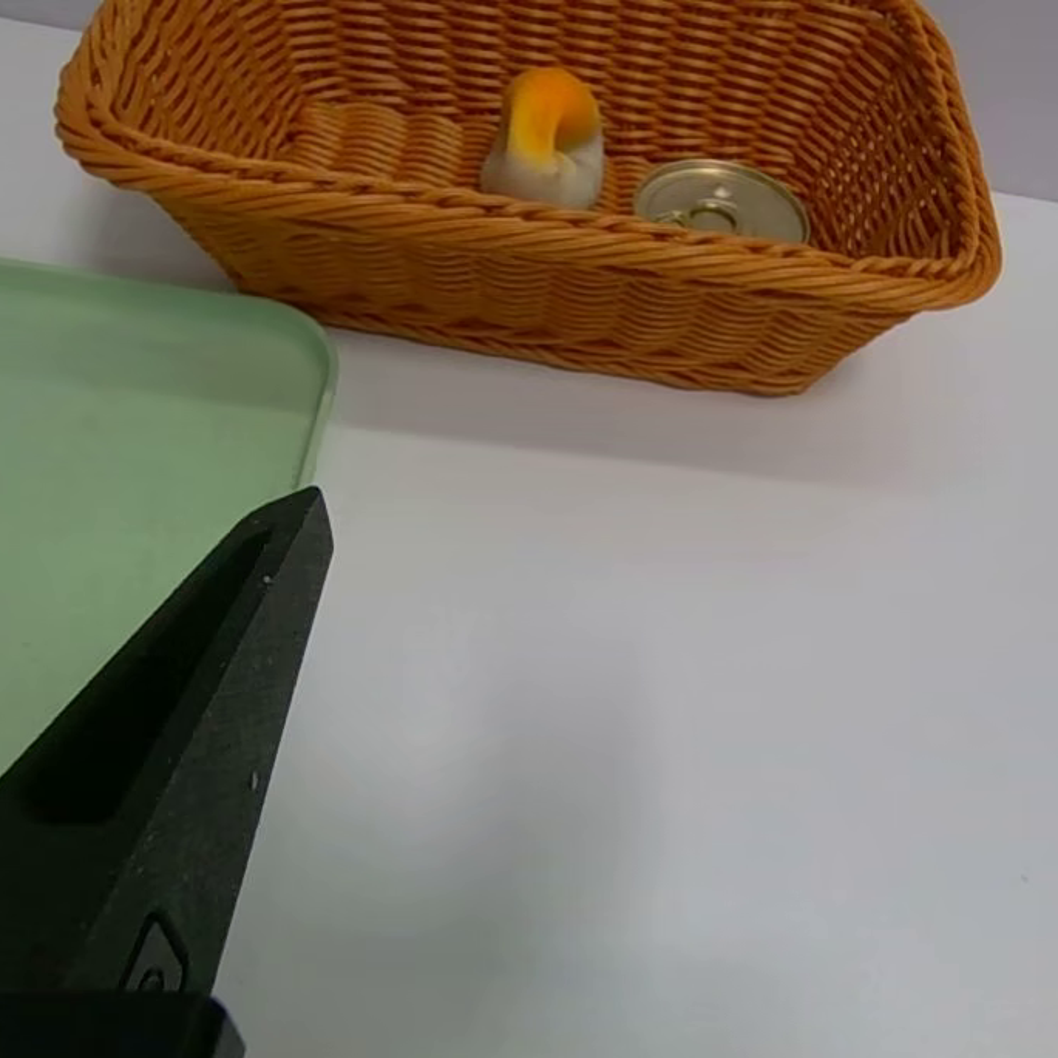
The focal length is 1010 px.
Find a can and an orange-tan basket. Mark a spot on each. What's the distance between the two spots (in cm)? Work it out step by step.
Can: at (706, 195), depth ≈ 38.0 cm
Orange-tan basket: at (286, 113), depth ≈ 41.4 cm
Gap in the image plane ≈ 17.7 cm
Depth gap = 41.4 - 38.0 = 3.4 cm
Total distance = √(gap in the image plane² + depth gap²) = √(17.7² + 3.4²) = 18.0 cm
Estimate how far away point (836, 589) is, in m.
0.349
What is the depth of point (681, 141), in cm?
45.1
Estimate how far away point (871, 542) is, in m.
0.364
